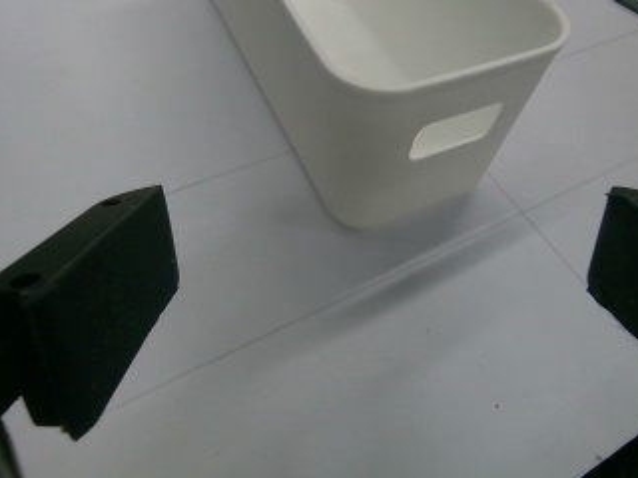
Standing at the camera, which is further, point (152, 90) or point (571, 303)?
point (152, 90)

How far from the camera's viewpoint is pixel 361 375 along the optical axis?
0.592ft

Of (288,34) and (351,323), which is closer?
(288,34)

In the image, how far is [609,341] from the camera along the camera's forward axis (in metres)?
0.185

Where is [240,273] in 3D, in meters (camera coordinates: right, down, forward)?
(-0.036, 0.016, 0.206)

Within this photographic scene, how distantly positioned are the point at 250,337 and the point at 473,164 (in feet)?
0.423

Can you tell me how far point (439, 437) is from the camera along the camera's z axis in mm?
167

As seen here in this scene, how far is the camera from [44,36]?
298mm

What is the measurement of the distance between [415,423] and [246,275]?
9.8 cm

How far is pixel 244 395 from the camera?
177mm

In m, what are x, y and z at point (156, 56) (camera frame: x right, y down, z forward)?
(-0.104, -0.118, 0.288)

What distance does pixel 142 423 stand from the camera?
0.173 metres

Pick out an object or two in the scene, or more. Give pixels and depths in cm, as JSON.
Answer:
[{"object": "bin", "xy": [401, 110], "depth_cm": 14.1}]

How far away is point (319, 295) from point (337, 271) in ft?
0.049

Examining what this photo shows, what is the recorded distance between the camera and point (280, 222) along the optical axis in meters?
0.221

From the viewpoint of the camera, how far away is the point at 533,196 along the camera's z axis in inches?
8.91

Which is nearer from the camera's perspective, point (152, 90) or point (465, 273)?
point (465, 273)

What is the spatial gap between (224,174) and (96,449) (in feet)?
0.449
